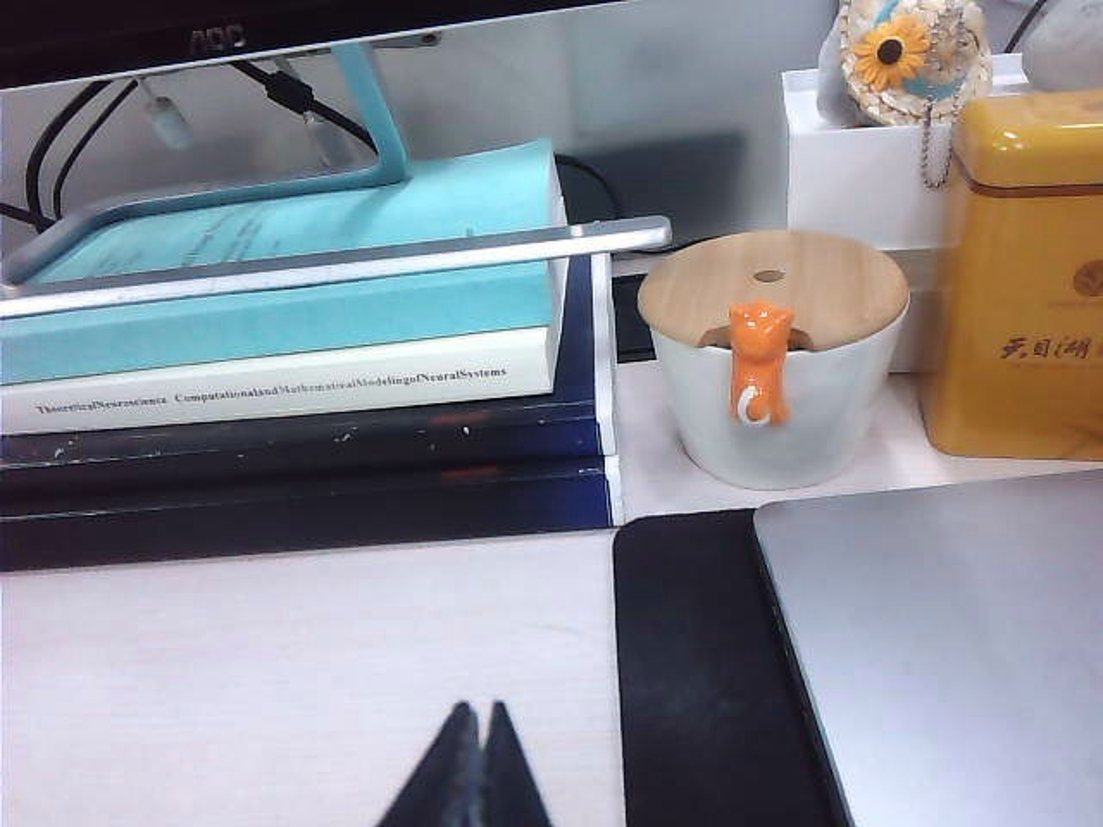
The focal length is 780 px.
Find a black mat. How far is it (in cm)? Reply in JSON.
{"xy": [698, 672], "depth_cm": 26.0}
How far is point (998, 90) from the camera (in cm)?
34.9
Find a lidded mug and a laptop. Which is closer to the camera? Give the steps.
Lidded mug: at (774, 355), depth ≈ 27.2 cm
Laptop: at (950, 640), depth ≈ 23.7 cm
Comparison: 23.7 < 27.2
Answer: laptop
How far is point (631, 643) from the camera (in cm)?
27.4
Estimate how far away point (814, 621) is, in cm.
24.9
